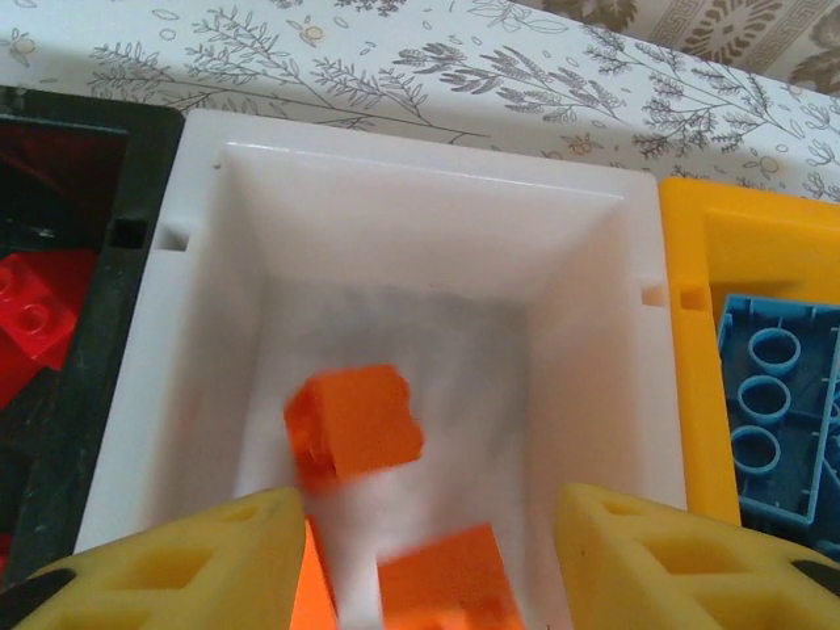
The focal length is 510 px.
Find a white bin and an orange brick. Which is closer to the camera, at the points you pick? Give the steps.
White bin: pixel (500, 276), depth ~ 17.9 cm
Orange brick: pixel (351, 427), depth ~ 13.9 cm
Compare the depths: 13.9 < 17.9
Closer to the camera: orange brick
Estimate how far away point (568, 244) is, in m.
0.153
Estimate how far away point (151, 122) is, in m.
0.120
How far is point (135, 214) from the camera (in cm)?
11.2
